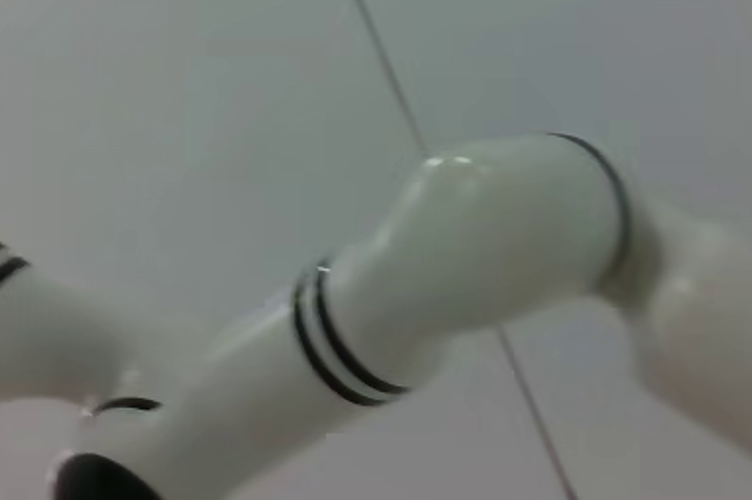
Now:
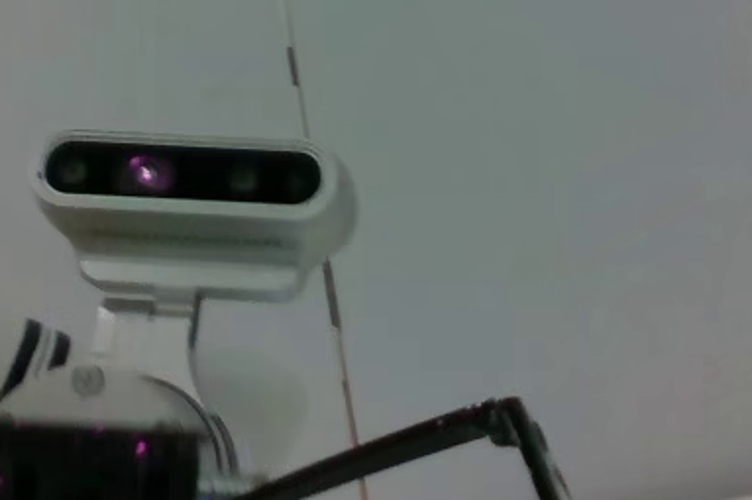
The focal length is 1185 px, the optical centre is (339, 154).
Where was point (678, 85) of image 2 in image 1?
out of view
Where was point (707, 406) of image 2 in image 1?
out of view
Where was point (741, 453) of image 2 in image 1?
out of view
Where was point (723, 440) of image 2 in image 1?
out of view
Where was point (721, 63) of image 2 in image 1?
out of view
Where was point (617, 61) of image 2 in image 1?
out of view
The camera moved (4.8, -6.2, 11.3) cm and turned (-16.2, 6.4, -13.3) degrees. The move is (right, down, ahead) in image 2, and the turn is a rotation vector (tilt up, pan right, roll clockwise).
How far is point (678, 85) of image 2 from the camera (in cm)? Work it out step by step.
Match in image 1: out of view, so can't triangulate
Estimated depth ~ 67.8 cm
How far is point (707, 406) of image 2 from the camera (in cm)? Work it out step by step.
Match in image 1: out of view, so can't triangulate
Estimated depth ~ 72.2 cm
